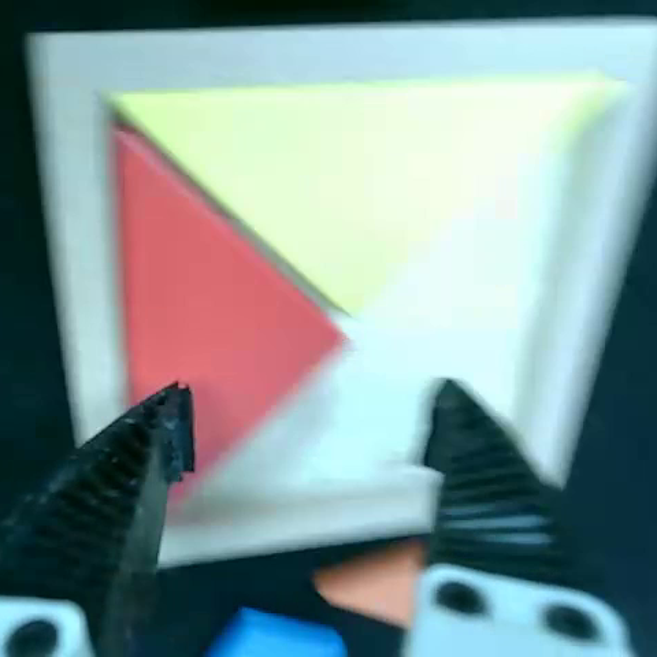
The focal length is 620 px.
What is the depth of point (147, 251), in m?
0.127
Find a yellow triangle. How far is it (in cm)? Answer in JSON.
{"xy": [344, 174], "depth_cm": 12.8}
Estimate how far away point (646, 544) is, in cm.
20.2
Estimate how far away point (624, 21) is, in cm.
12.9
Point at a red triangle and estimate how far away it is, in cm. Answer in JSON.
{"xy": [216, 322], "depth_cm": 13.6}
